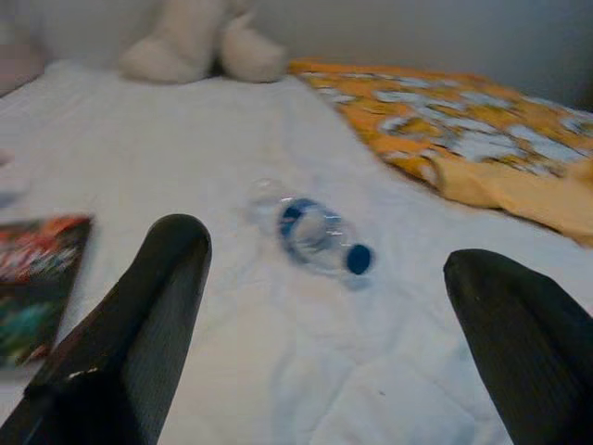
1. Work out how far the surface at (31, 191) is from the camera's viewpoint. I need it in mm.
509 mm.
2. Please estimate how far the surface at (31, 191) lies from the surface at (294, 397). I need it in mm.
455 mm.
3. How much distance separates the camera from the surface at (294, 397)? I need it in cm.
29.6 cm.
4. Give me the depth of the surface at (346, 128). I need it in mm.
825 mm.
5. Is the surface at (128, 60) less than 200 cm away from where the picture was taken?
Yes.
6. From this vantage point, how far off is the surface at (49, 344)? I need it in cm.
29.4 cm.
